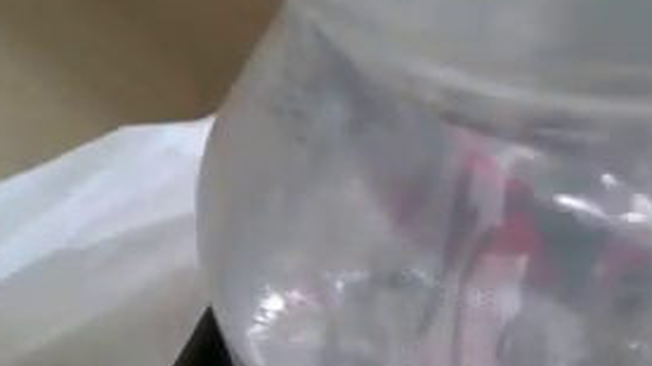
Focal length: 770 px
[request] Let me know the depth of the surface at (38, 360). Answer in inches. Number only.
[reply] 13.6
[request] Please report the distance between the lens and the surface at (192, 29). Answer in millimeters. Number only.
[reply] 420
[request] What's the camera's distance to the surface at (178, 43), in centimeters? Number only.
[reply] 41.4
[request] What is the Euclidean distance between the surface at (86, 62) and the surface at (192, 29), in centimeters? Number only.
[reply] 5.6
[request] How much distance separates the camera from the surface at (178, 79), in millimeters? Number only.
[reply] 400
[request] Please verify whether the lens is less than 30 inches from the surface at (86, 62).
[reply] yes
